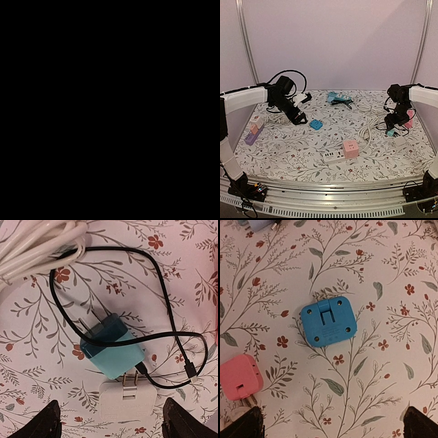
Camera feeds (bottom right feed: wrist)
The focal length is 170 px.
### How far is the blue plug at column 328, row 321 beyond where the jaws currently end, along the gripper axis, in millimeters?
Roughly 128 millimeters ahead of the tips.

